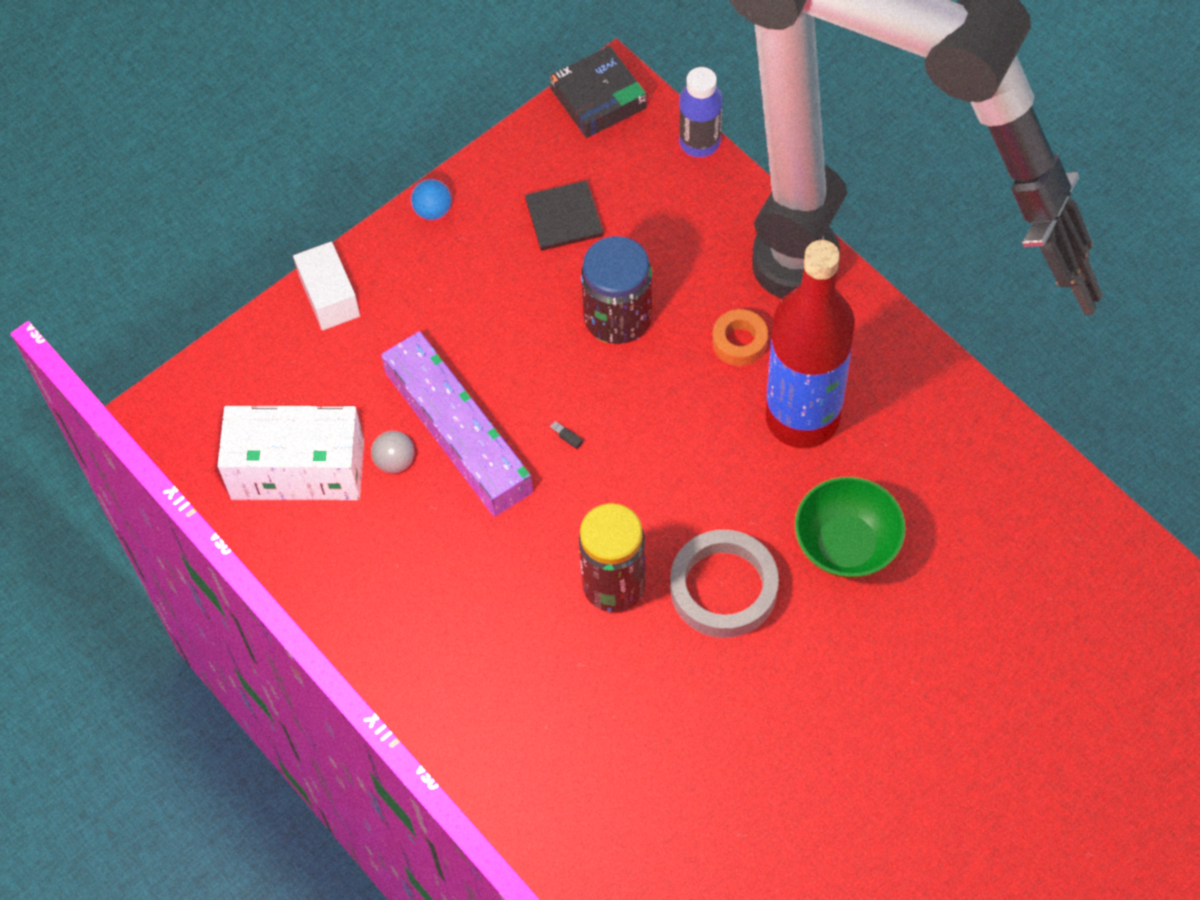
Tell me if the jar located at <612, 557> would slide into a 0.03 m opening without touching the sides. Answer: Nope.
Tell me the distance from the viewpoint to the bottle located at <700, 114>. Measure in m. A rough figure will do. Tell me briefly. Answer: The depth is 2.3 m.
